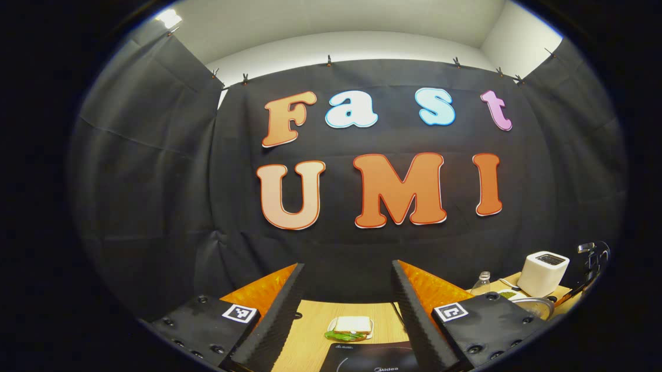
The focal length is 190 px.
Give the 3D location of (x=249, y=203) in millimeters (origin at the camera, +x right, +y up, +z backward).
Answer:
(-383, -95, -816)

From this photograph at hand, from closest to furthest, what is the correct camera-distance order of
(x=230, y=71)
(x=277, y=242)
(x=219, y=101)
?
(x=277, y=242) < (x=219, y=101) < (x=230, y=71)

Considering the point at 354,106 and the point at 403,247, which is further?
the point at 354,106

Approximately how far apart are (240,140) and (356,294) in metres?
1.00

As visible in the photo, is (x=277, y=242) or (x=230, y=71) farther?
(x=230, y=71)

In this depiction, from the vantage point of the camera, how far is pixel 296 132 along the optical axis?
829mm

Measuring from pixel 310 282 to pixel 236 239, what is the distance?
408mm

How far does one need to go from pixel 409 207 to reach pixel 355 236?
242mm

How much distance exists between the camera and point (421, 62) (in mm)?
776

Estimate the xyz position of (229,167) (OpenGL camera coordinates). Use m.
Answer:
(-0.509, 0.098, -0.835)

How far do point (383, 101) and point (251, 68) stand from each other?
1882 mm

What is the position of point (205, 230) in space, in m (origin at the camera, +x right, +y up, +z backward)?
(-0.585, -0.237, -0.705)

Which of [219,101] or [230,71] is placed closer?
[219,101]

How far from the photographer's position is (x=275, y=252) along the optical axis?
0.77 metres

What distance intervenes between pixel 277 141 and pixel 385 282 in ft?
2.79

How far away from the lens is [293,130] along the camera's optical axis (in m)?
0.83

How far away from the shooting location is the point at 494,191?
0.54m

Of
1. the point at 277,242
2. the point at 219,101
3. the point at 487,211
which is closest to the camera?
the point at 487,211

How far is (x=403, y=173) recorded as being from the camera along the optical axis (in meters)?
0.67

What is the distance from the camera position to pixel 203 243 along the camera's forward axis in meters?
0.67

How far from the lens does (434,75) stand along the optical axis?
730 millimetres

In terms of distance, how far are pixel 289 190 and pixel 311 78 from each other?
0.74 m

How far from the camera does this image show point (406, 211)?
0.65 metres
